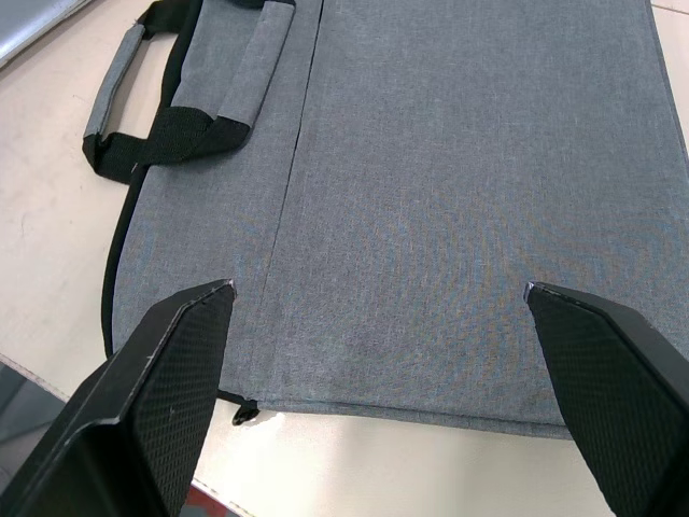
1. Please verify whether the lens is less than 0.1 m from the surface at column 356, row 45. (Y/N)
N
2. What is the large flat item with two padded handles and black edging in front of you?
It looks like a fabric bag or carrying case lying flat.
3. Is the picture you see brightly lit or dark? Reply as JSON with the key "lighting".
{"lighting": "bright"}
4. Compute the depth of the surface at column 406, row 352 in camera coordinates. [m] Number only.
0.167
5. Quick check: how far is the surface at column 521, row 19 from the grey fabric located at column 377, row 287 in m? Number only.
0.182
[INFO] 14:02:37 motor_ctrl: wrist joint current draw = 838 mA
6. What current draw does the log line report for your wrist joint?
The log line reports a current draw of 838 mA.
7. Give the depth of the grey fabric located at column 377, row 287 relative to the camera. [m] Number only.
0.178
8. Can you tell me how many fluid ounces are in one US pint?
There are 16 US fluid ounces in one US pint.
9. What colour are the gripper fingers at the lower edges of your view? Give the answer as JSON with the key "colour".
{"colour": "black"}
